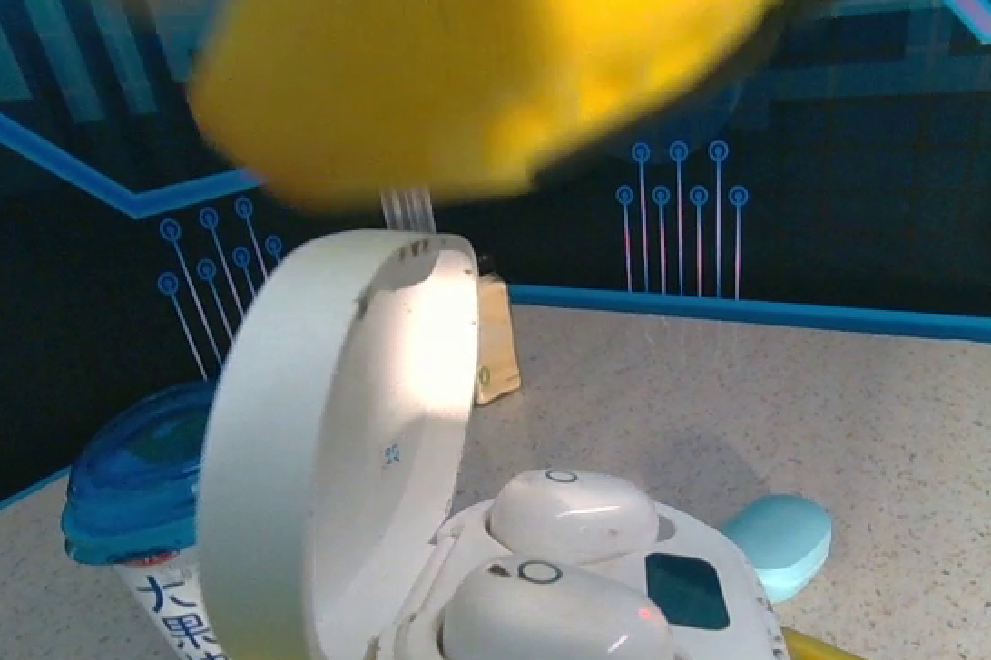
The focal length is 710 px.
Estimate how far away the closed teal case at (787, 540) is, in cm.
32.5
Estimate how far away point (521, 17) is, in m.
0.073
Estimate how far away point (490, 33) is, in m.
0.073
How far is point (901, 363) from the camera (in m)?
0.504
